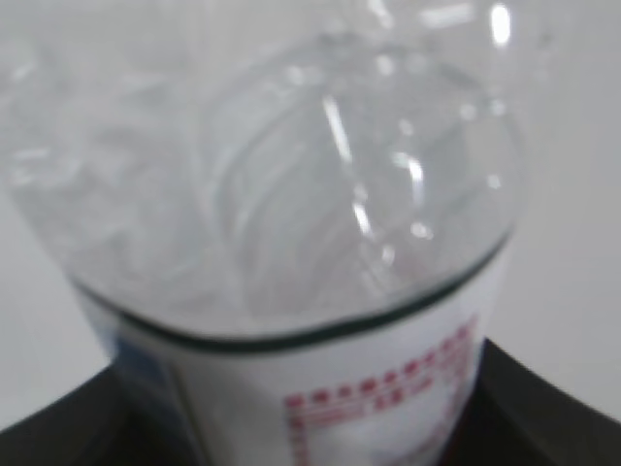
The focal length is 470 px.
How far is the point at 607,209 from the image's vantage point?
288 mm

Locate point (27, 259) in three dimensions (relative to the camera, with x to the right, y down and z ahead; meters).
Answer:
(-0.202, 0.032, 0.340)

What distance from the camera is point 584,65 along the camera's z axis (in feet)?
1.058

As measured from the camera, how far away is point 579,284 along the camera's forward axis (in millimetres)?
283

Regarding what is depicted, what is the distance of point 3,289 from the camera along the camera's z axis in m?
0.329

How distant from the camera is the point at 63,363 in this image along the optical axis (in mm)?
322

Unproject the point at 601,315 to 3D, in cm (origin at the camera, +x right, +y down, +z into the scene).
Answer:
(16.8, 5.8, 28.0)

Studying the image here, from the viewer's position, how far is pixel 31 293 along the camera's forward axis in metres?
0.333

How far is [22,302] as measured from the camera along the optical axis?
13.09 inches

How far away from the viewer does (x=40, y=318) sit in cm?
32.9

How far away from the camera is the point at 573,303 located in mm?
282

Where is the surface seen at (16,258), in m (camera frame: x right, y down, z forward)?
(-0.207, 0.030, 0.335)

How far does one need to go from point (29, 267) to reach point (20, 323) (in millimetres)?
39
